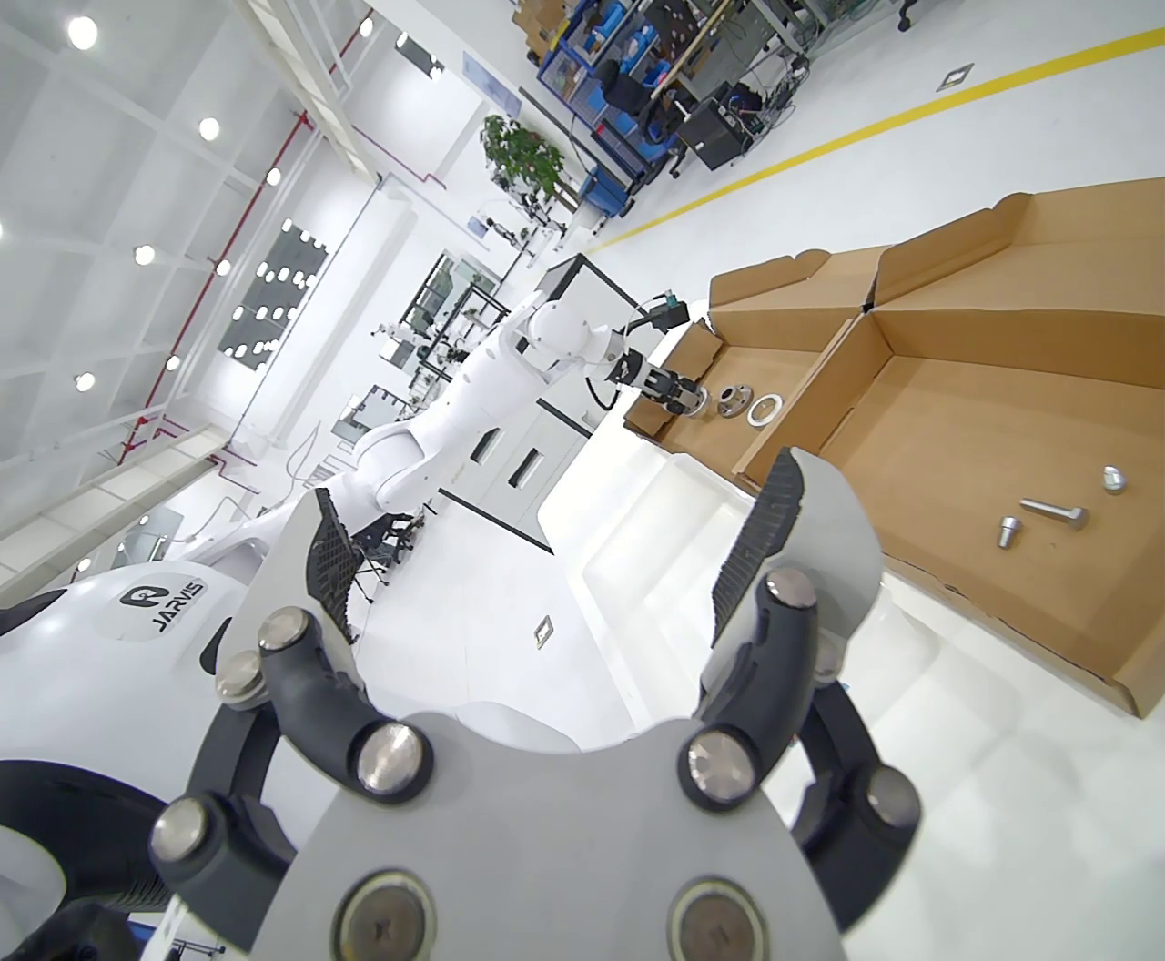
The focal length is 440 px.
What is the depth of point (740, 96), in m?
3.203
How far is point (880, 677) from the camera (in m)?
0.319
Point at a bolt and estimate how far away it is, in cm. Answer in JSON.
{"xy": [1008, 525], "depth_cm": 29.1}
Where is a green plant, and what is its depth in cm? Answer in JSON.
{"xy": [520, 155], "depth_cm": 486.4}
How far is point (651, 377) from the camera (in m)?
0.631
